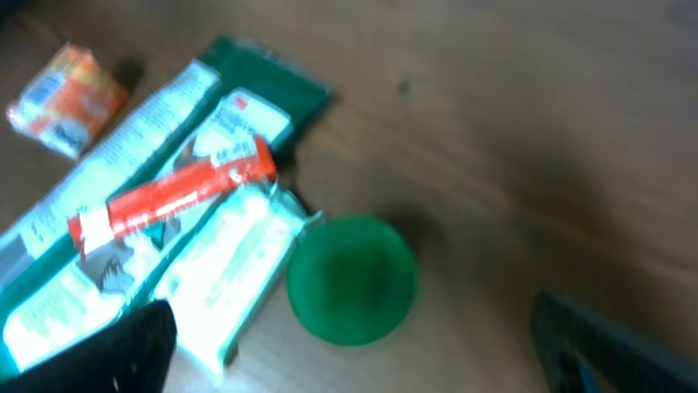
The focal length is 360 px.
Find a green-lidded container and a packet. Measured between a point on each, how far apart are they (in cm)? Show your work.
Green-lidded container: pixel (352, 265), depth ≈ 18.0 cm
Packet: pixel (73, 96), depth ≈ 27.3 cm
Difference across the image ≈ 24.4 cm
Depth difference = 27.3 - 18.0 = 9.3 cm
Total distance = √(difference across the image² + depth difference²) = √(24.4² + 9.3²) = 26.1 cm
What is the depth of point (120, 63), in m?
0.335
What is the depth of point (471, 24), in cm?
33.6
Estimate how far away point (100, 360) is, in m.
0.068
